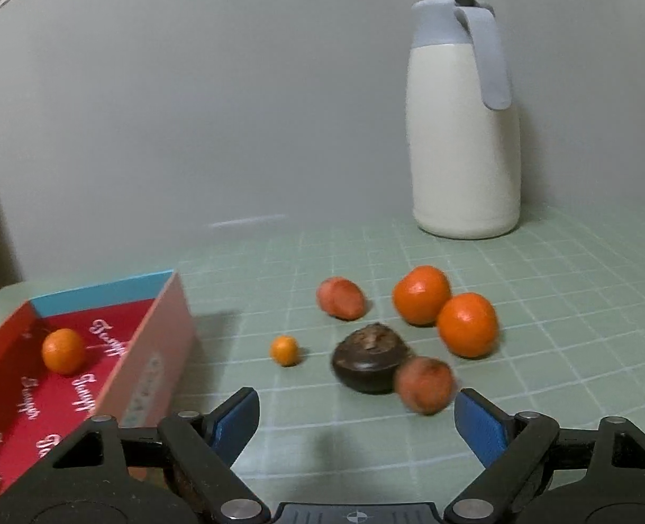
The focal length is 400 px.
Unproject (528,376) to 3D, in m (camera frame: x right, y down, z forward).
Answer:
(0.121, 0.066, 0.204)

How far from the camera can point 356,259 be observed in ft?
1.313

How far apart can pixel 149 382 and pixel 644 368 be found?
0.998 ft

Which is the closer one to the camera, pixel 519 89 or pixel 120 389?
pixel 120 389

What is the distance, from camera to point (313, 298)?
338 mm

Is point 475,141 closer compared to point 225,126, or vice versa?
point 475,141

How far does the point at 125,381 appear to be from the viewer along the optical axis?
181 mm

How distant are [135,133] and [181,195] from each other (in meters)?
0.120

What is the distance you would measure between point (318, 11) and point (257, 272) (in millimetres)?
341

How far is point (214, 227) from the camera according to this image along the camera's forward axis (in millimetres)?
555

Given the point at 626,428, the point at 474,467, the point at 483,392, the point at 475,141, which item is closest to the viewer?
the point at 626,428

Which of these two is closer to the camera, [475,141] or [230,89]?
[475,141]

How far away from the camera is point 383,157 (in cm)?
50.5

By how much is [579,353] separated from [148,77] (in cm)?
58.8

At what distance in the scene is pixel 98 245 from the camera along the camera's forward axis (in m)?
0.576

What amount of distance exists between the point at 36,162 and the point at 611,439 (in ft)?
2.475

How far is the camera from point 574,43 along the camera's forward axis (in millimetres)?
415

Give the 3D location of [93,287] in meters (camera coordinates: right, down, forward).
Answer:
(-0.192, 0.017, 0.292)

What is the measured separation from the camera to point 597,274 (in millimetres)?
294

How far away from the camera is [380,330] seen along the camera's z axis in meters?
0.228

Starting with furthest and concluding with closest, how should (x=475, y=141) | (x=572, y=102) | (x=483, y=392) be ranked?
(x=572, y=102), (x=475, y=141), (x=483, y=392)

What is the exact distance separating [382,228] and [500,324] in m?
0.239

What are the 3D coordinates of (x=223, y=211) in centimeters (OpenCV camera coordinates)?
(-14.1, -7.2, 54.5)
